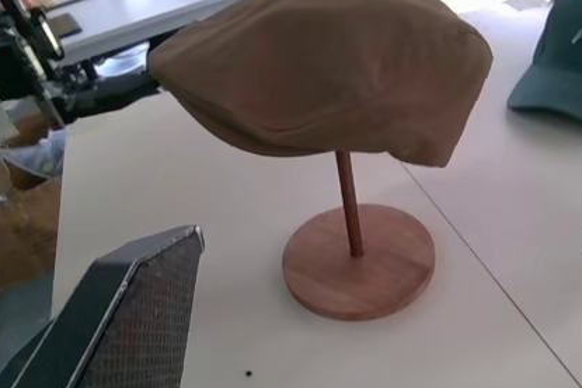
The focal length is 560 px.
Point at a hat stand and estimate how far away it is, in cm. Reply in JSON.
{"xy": [358, 262], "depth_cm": 49.7}
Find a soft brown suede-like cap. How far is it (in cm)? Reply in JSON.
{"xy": [348, 59], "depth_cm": 35.0}
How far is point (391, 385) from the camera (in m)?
0.41
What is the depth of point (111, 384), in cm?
6.5
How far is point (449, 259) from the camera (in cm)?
50.0
